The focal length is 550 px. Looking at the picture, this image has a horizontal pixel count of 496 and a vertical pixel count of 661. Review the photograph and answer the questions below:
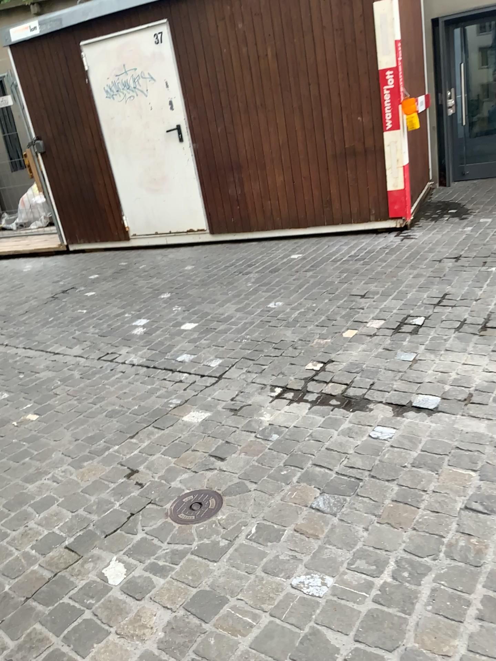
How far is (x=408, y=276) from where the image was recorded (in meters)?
3.95

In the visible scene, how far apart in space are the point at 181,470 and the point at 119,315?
7.63 ft

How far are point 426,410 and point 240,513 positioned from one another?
3.11ft

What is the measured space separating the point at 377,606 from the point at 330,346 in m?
1.82

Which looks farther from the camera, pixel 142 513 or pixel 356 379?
pixel 356 379

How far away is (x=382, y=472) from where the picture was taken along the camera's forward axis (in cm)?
195

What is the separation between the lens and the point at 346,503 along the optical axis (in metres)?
1.81

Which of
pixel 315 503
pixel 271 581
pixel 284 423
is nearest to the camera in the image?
pixel 271 581

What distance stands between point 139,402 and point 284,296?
159 cm

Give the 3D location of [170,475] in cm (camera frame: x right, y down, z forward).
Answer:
(-29, 59, 213)

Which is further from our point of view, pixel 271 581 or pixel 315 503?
pixel 315 503

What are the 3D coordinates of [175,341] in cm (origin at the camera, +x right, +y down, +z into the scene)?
(-46, 11, 359)

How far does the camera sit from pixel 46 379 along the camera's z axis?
3.30 metres

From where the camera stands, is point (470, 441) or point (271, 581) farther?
point (470, 441)

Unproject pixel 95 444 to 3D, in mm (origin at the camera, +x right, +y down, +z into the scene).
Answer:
(-673, 538, 2455)

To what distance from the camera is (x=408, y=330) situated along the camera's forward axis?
3104mm

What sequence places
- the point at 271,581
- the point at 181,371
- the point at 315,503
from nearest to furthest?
the point at 271,581 < the point at 315,503 < the point at 181,371

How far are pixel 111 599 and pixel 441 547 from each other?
0.94 metres

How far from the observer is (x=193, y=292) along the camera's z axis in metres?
4.51

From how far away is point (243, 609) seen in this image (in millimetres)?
1444

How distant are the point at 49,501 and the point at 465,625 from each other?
58.4 inches

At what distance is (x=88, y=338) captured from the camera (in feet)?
12.8

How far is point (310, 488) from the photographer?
1.92 m
